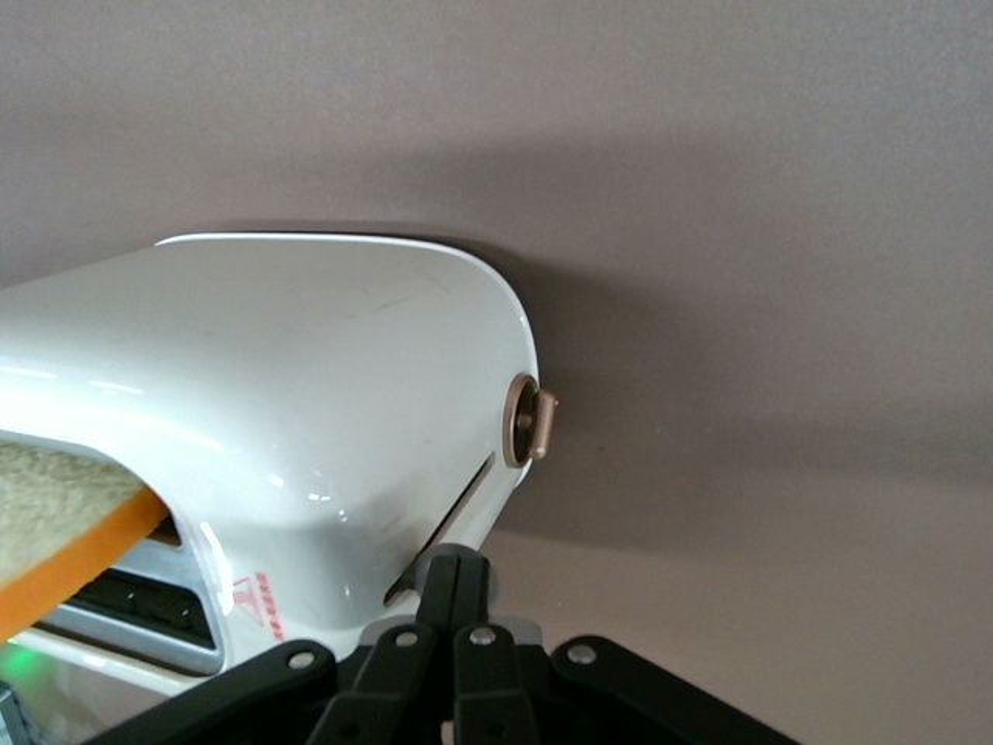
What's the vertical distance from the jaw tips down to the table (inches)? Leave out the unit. 5.7
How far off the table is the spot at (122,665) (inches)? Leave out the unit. 6.4
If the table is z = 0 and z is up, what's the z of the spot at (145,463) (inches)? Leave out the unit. 6.5
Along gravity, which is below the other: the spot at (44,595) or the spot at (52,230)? spot at (52,230)
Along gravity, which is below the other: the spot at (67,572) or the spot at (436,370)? spot at (436,370)
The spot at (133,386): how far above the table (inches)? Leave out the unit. 6.1
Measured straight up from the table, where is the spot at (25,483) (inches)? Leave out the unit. 6.4
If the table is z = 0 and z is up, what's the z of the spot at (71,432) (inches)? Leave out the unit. 6.5
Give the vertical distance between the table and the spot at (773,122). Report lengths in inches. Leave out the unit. 0.0
